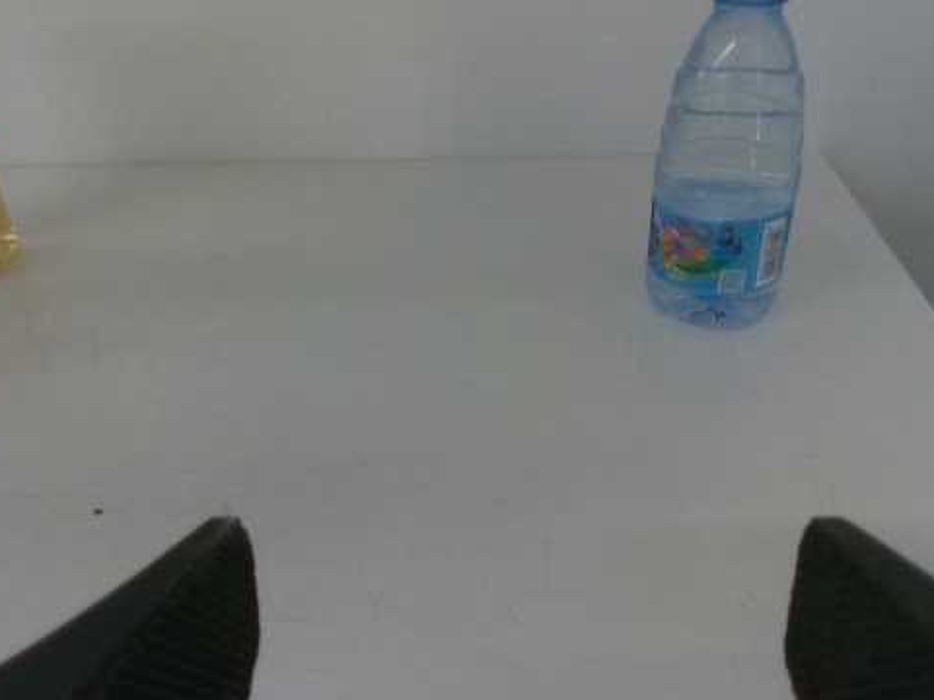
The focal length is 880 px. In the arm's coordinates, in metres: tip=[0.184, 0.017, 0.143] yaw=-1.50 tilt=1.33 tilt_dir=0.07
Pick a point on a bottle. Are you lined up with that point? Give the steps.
Bottle: pixel (730, 148)
Going straight down, the gripper lands: below the picture
Gap right in the picture: about 0.105 m
Gap up in the picture: about 0.291 m
Picture right, in the arm's axes = (cos(yaw), sin(yaw)) = (cos(-1.50), sin(-1.50)) = (0.071, -0.997)
Picture up, in the arm's axes = (-sin(yaw), cos(yaw)) = (0.997, 0.071)
Move = gap right * picture right + gap up * picture up = 0.105 * (0.071, -0.997) + 0.291 * (0.997, 0.071) = (0.298, -0.084) m
New position = tip + move = (0.184, 0.017) + (0.298, -0.084) = (0.482, -0.067) m
Length of the move = sqrt(0.298^2 + (-0.084)^2) = 0.310 m
Lined up (within 0.02 m)? 0.310 >= 0.02, so no
